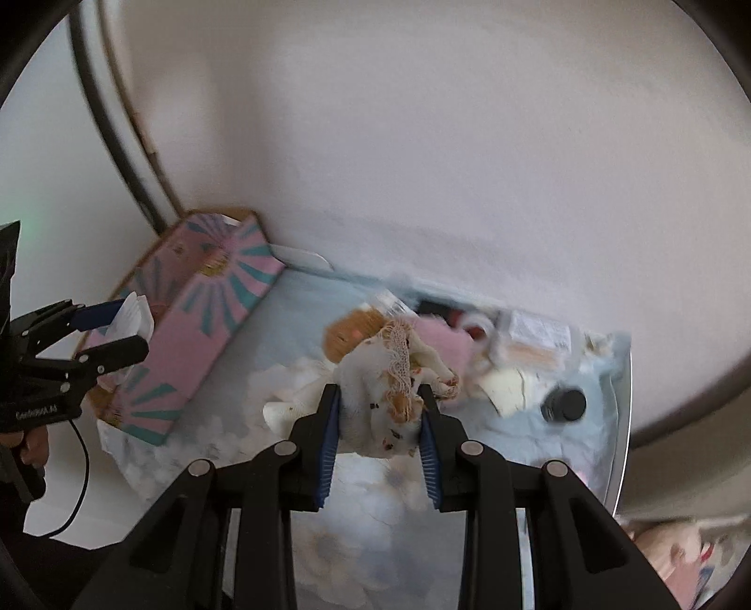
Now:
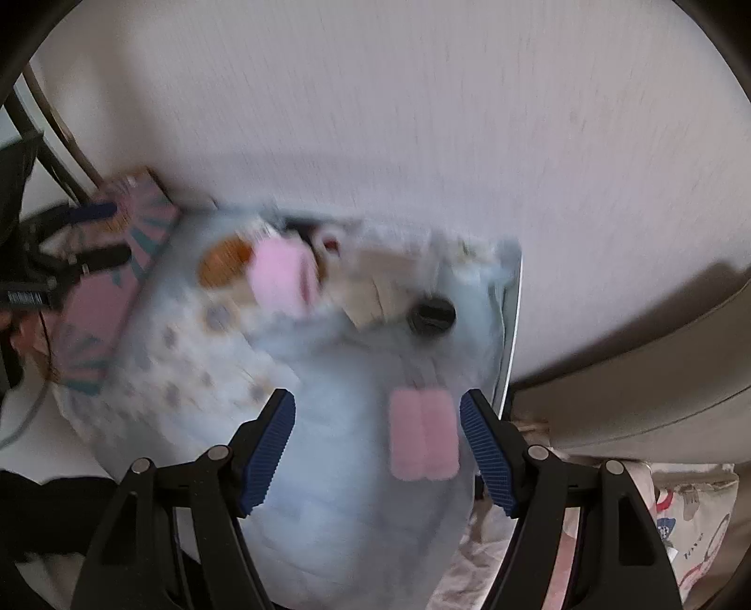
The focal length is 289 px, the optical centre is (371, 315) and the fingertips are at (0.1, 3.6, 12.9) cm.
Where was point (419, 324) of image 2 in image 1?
[555, 414]
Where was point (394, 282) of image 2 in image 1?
[536, 374]
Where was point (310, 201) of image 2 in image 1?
[450, 286]
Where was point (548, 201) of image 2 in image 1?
[660, 305]
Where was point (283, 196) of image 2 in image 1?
[421, 276]
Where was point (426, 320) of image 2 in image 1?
[561, 410]
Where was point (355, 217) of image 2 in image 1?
[500, 310]
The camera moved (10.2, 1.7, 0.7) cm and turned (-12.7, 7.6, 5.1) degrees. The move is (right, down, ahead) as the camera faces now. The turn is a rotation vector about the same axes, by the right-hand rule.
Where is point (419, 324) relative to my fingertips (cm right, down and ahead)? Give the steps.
Match in image 1: (555, 414)
Lens distortion: too large to triangulate
Depth ≈ 23.9 cm
Right of the camera = (x - centre x) · depth / focal length = (419 - 371) · 23.9 / 289 = 4.0 cm
Down from the camera = (y - centre y) · depth / focal length = (324 - 315) · 23.9 / 289 = 0.7 cm
Offset = (right, down, depth) - fingertips = (4.0, 0.7, 23.9) - (0.1, 3.6, 12.9) = (3.9, -2.9, 11.0) cm
Would closing now pinch that exact spot? no
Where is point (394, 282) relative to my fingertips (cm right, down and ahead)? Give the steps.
Match in image 1: (536, 374)
Lens distortion: too large to triangulate
Depth ≈ 25.5 cm
Right of the camera = (x - centre x) · depth / focal length = (394 - 371) · 25.5 / 289 = 2.0 cm
Down from the camera = (y - centre y) · depth / focal length = (282 - 315) · 25.5 / 289 = -2.9 cm
Offset = (right, down, depth) - fingertips = (2.0, -2.9, 25.5) - (0.1, 3.6, 12.9) = (1.9, -6.5, 12.6) cm
Would closing now pinch that exact spot? no
